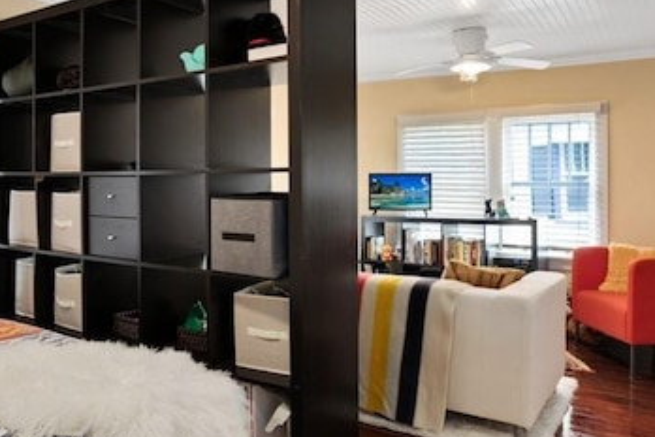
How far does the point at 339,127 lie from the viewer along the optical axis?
7.44ft

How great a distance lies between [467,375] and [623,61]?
359 centimetres

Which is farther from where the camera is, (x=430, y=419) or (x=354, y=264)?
(x=430, y=419)

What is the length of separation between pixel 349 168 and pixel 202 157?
81 centimetres

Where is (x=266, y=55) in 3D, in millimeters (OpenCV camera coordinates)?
(-239, -629, 2135)

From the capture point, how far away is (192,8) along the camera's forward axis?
2.56 meters

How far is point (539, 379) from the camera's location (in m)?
3.12

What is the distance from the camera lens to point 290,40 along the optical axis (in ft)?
6.57

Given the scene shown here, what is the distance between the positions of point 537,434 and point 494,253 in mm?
2744

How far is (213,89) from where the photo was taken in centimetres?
233

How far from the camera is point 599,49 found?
510 cm

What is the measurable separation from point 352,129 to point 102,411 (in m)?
1.50

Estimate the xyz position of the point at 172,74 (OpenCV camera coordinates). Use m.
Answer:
(-0.68, -0.63, 2.40)

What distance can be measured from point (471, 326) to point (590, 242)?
118 inches

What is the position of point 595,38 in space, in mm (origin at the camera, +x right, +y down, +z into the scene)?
(2147, -1464, 4680)

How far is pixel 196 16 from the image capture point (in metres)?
2.64

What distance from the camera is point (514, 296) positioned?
9.81ft

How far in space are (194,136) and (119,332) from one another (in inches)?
39.3

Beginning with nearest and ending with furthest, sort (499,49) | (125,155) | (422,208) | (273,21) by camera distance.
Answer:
1. (273,21)
2. (125,155)
3. (499,49)
4. (422,208)

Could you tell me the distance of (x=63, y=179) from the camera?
3.03 m

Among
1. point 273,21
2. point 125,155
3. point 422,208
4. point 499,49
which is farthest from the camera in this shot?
point 422,208

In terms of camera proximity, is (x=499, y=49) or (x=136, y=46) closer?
(x=136, y=46)

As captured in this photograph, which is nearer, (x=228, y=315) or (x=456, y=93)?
(x=228, y=315)
